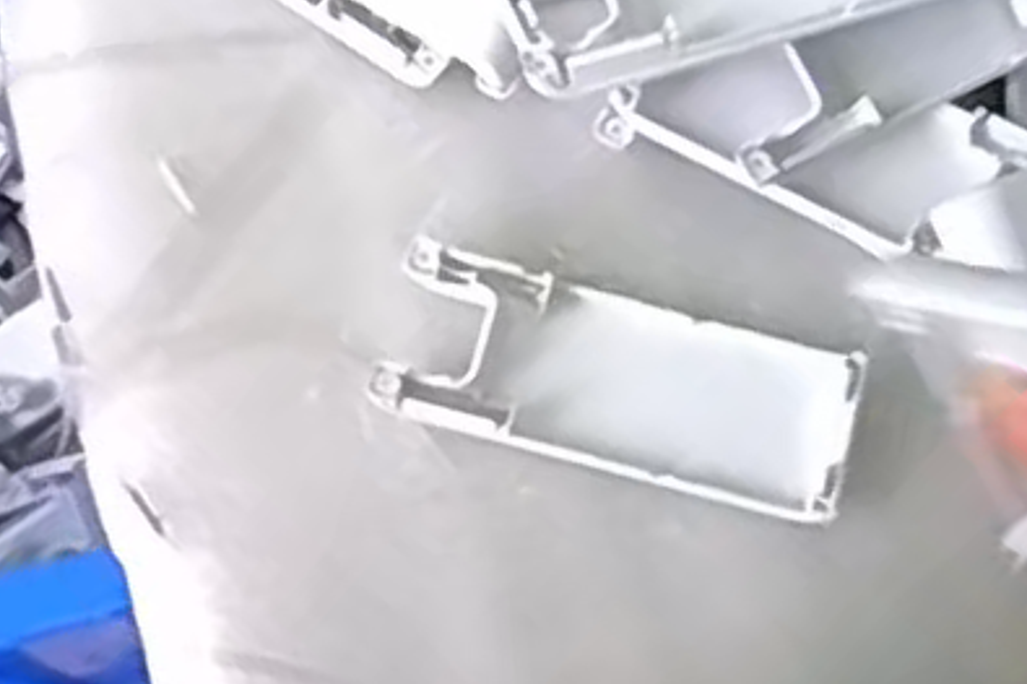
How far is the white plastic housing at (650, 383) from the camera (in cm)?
35.0
